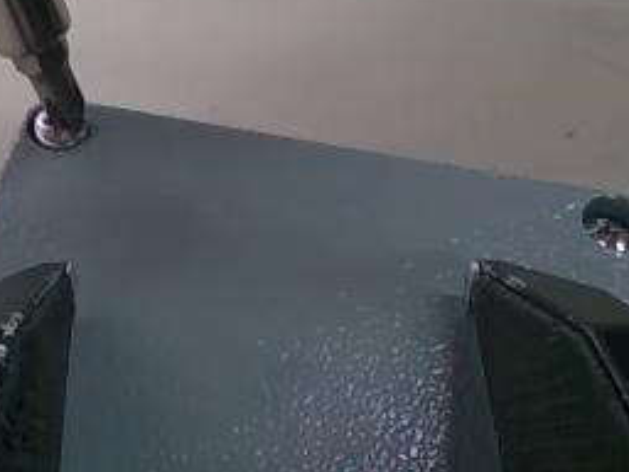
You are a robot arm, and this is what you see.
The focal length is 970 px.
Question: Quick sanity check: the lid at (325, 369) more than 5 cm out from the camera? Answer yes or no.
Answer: yes

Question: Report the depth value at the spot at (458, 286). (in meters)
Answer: I'd say 0.105 m.

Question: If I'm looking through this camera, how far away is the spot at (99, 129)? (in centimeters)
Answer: Maybe 11.7 cm.

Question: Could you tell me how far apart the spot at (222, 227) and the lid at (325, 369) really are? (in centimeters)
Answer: Best guess: 2.1 cm.

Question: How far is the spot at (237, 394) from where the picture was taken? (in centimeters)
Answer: Close to 10.1 cm.

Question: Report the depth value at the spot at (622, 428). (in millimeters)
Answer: 70 mm from the camera.

